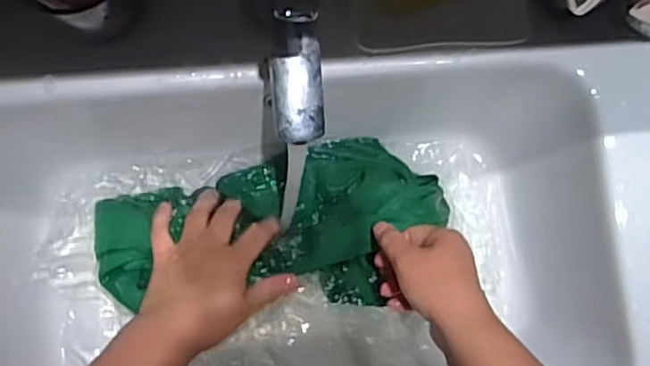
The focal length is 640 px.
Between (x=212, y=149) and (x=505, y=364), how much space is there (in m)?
0.322

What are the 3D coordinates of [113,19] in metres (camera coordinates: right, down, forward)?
(-0.149, -0.116, 0.451)

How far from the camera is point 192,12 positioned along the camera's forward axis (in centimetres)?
45.6

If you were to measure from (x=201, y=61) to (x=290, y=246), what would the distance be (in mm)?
194

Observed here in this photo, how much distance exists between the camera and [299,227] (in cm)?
58.5

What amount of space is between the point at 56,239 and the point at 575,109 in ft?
1.488

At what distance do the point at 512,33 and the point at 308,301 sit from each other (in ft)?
0.991

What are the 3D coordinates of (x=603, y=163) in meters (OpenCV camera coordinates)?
(0.223, -0.015, 0.512)

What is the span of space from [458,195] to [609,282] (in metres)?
0.163

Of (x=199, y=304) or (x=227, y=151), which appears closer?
(x=199, y=304)

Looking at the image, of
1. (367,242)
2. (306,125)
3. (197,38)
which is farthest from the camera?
(367,242)

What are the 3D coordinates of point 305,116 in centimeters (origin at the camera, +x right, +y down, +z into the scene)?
(-1.2, -4.1, 39.7)

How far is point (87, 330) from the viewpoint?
561 mm

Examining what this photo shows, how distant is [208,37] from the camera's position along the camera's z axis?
46.7cm

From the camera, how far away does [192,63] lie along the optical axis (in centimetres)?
48.0

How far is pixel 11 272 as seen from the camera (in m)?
0.501

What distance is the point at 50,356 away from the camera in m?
0.529

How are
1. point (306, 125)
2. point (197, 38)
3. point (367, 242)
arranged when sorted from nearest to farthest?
1. point (306, 125)
2. point (197, 38)
3. point (367, 242)

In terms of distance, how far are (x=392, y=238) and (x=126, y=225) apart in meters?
0.235

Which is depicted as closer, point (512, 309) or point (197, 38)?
point (197, 38)

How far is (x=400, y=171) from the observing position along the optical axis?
600 millimetres

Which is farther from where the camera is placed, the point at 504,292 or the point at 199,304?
the point at 504,292

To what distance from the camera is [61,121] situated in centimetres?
56.1
